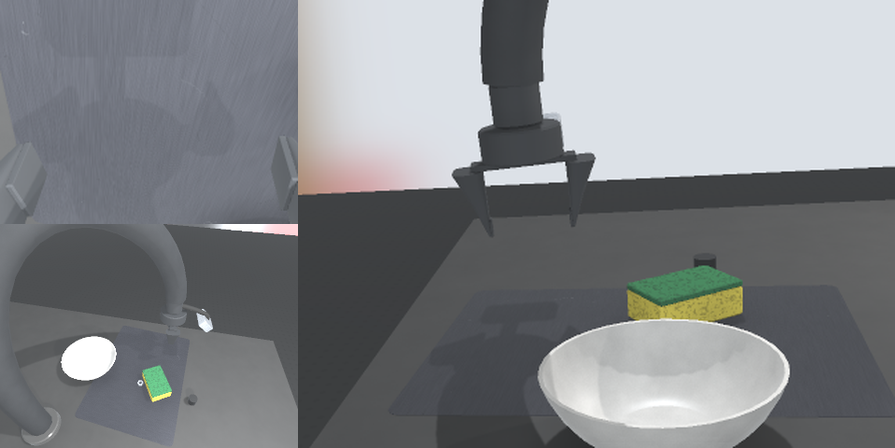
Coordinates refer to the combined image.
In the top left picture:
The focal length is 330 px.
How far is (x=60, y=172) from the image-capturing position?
258mm

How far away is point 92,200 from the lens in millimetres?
283

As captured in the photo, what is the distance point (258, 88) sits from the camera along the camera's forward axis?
0.198 metres

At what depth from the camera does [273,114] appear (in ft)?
0.697

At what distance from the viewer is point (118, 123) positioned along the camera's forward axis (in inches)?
8.70

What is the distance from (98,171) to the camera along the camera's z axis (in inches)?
10.08

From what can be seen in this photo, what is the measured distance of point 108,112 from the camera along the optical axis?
215mm

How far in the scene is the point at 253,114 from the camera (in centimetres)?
21.3
